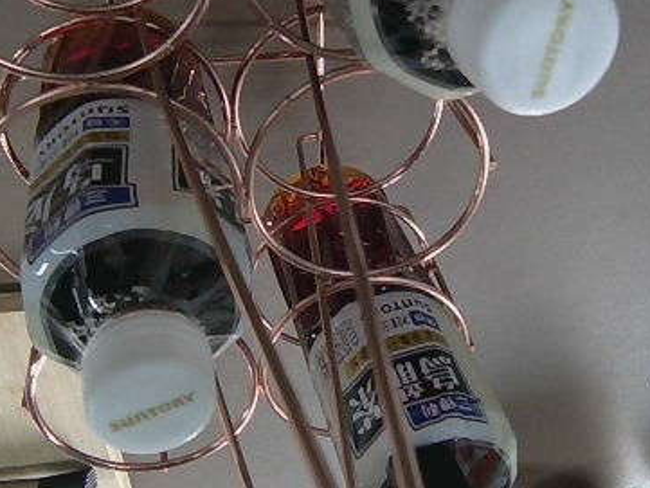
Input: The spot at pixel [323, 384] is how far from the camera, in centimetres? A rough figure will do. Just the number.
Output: 33
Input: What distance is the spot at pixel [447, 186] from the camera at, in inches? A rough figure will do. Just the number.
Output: 18
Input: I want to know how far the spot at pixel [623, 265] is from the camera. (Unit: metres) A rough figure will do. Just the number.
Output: 0.52
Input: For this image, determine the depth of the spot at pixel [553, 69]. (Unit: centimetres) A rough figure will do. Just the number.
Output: 17
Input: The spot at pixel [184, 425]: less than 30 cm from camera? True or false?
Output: true
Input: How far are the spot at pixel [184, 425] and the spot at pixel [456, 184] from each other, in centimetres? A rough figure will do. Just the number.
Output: 28
